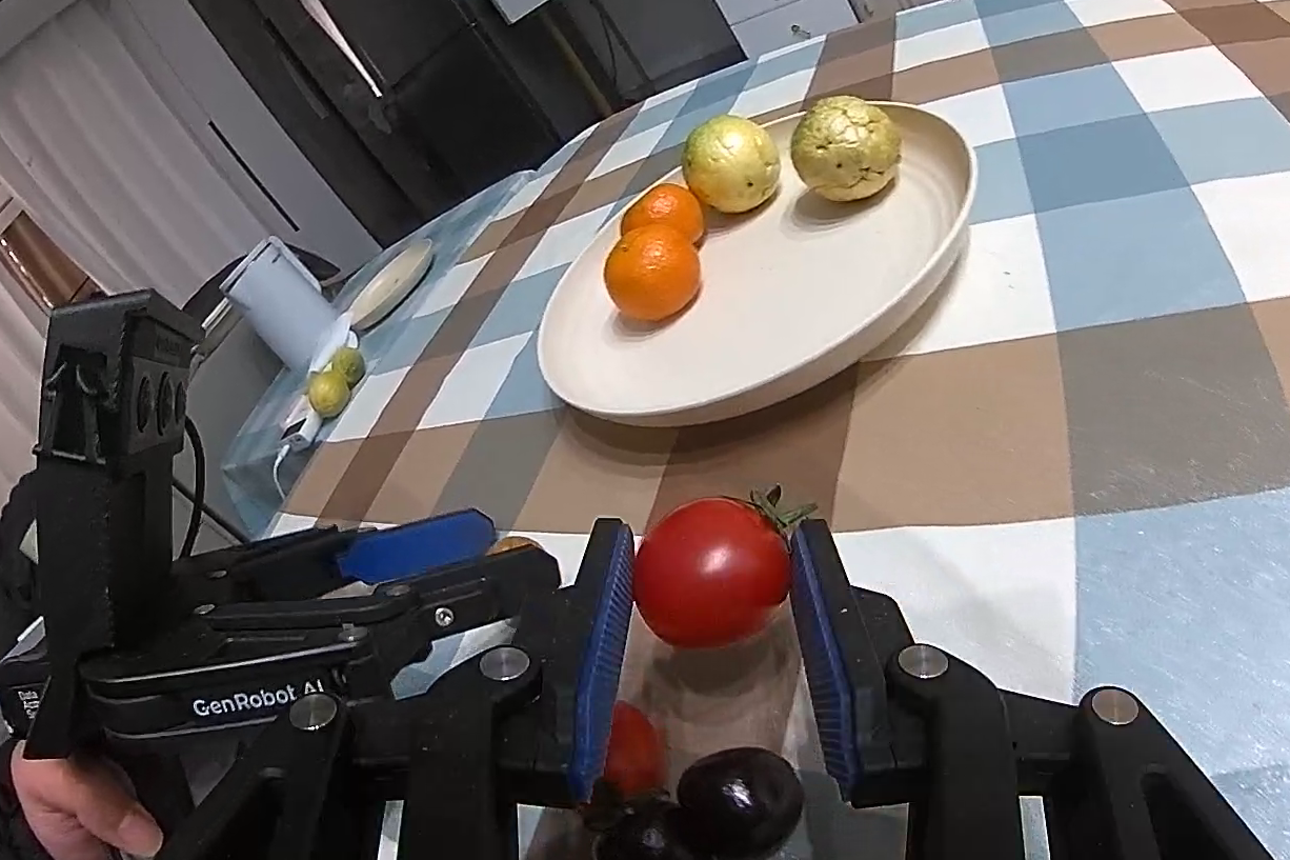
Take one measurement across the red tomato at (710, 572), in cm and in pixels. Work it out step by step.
Physical size ≈ 2.8 cm
Endpoints: (688, 504), (733, 641)
Apparent size = √((733 - 688)² + (641 - 504)²) = 144 px
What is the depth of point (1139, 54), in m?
0.256
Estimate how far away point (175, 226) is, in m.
2.497
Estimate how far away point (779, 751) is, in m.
0.134
